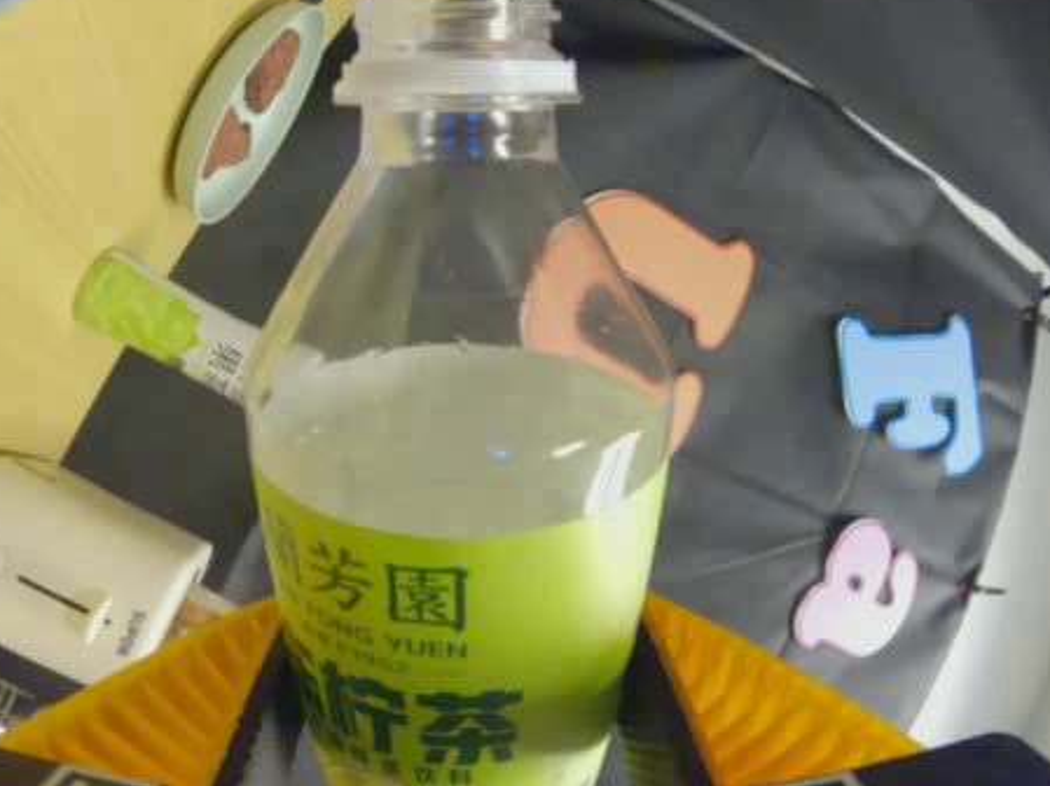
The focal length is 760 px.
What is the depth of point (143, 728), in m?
0.087
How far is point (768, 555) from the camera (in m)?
0.857
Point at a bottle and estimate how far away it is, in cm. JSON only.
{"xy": [454, 380], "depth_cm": 9.2}
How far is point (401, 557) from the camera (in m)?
0.091
